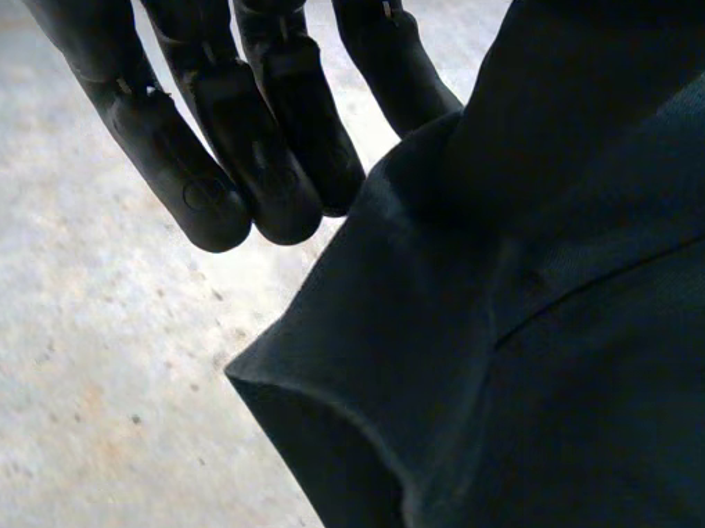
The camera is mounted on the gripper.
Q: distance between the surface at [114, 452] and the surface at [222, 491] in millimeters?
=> Approximately 115 mm.
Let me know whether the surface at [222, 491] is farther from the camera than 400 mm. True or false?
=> True.
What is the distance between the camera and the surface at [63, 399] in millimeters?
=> Approximately 553 mm.
